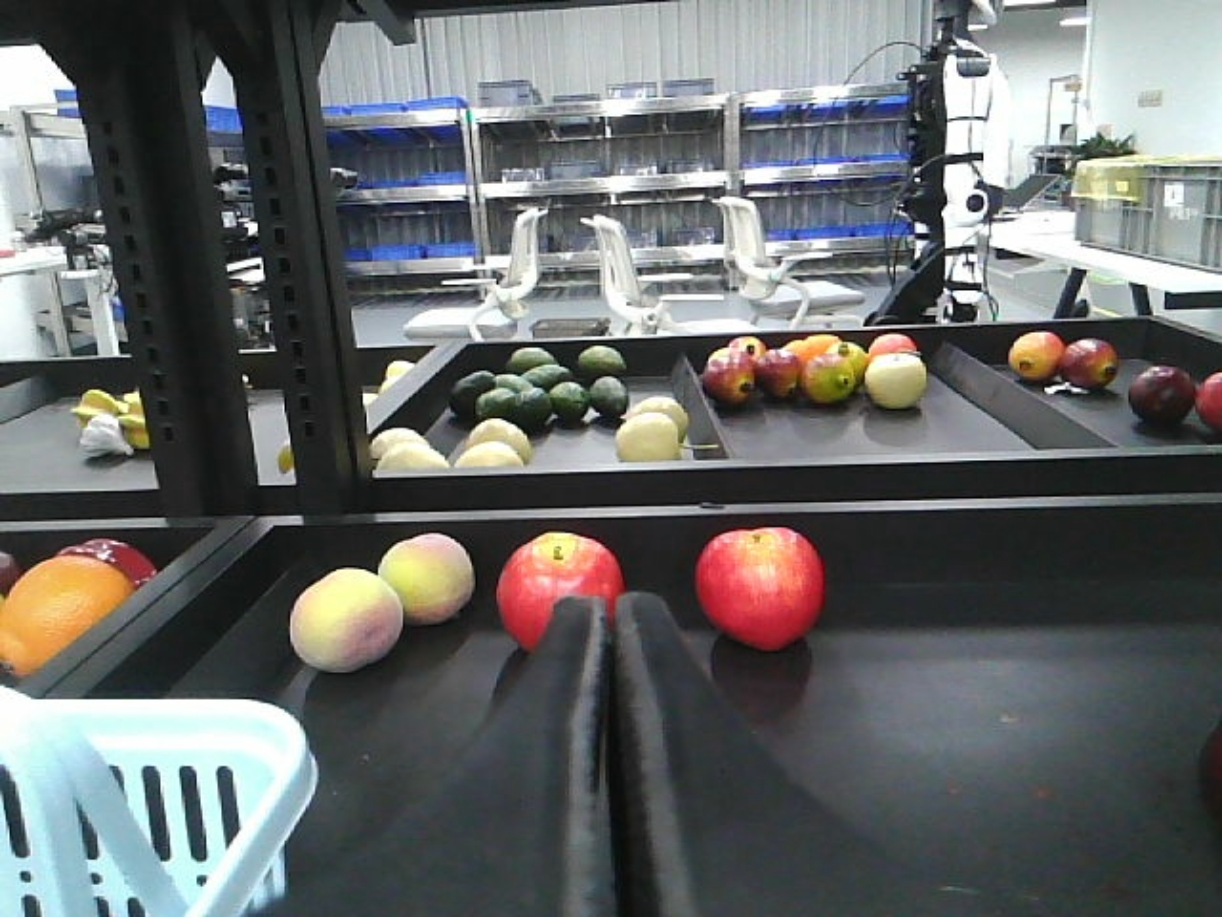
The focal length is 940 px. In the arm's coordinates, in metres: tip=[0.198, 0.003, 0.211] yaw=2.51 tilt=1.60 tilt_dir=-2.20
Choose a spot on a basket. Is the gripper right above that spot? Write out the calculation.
Basket: pixel (180, 835)
Spot straight below the gripper: below the picture
Gap right in the picture ≈ -0.187 m
Gap up in the picture ≈ 0.226 m
Picture right, in the arm's axes = (cos(yaw), sin(yaw)) = (cos(2.51), sin(2.51)) = (-0.807, 0.590)
Picture up, in the arm's axes = (-sin(yaw), cos(yaw)) = (-0.590, -0.807)
Move = gap right · picture right + gap up · picture up = -0.187 · (-0.807, 0.590) + 0.226 · (-0.590, -0.807) = (0.018, -0.293) m
Goal = tip + move = (0.198, 0.003) + (0.018, -0.293) = (0.216, -0.290) m
Length of the move = √(0.018² + (-0.293)²) = 0.294 m
Lined up (within 0.02 m)? 0.294 ≥ 0.02, so no
